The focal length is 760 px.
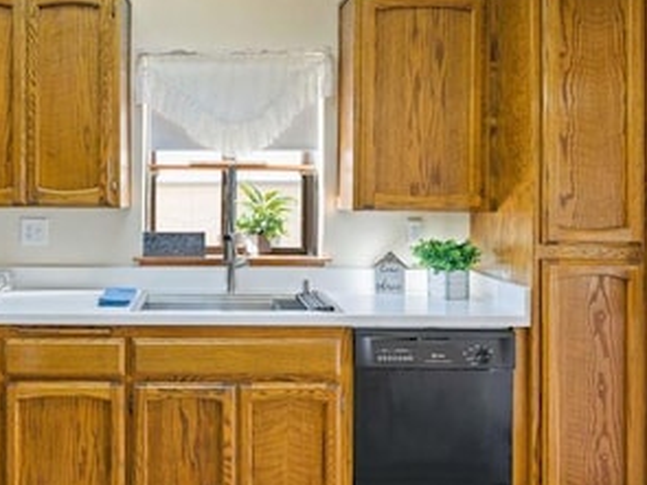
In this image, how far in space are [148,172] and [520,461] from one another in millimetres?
1931

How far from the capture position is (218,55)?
3.33 metres

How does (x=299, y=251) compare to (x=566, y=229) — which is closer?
(x=566, y=229)

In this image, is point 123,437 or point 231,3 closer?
point 123,437

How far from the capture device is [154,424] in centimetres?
276

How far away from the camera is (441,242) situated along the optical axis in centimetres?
336

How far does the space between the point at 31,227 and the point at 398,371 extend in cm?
172

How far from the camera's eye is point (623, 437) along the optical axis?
2962mm

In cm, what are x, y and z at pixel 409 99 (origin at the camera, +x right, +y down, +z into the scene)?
(34, -59, 315)

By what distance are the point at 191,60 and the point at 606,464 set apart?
2.28 metres

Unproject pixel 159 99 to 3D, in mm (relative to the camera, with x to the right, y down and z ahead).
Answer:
(-748, -648, 3328)

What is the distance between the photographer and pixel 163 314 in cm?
275

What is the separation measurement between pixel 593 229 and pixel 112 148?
1828mm

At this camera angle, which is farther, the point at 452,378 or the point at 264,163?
the point at 264,163

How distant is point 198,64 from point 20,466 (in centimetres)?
183

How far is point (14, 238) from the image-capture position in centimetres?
328

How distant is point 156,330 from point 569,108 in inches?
66.5

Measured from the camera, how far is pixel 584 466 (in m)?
2.95

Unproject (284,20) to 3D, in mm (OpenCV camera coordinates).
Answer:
(-185, -1011, 3401)

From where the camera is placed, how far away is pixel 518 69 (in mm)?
2964

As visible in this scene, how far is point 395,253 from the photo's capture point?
353 centimetres
